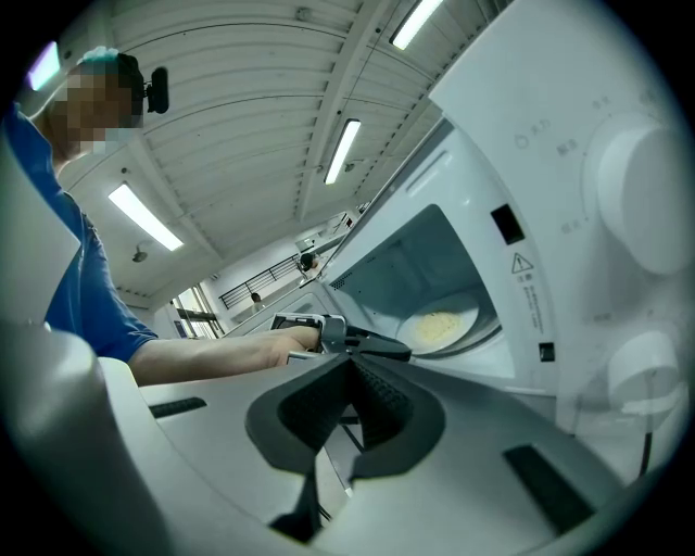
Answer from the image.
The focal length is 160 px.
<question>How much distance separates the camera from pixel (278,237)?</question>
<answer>3.20 meters.</answer>
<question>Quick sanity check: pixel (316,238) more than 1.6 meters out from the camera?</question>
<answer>Yes.</answer>
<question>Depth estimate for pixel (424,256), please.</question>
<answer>0.42 meters.</answer>
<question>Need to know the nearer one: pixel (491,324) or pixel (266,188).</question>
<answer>Pixel (491,324).</answer>
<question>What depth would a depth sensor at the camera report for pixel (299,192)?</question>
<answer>2.77 meters.</answer>
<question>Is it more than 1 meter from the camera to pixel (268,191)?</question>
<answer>Yes.</answer>
